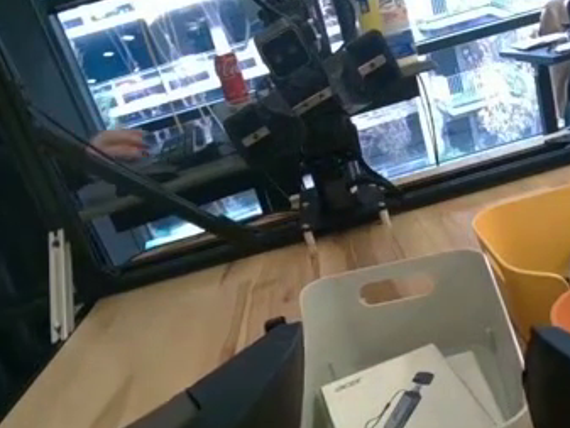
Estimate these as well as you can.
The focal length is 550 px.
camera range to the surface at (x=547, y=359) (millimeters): 85
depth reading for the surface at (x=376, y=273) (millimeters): 411
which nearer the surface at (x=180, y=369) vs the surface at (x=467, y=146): surface at (x=180, y=369)
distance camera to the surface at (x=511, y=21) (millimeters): 3202
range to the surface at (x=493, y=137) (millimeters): 3337
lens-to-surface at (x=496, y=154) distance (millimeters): 815
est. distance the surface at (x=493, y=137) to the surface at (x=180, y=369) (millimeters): 3198
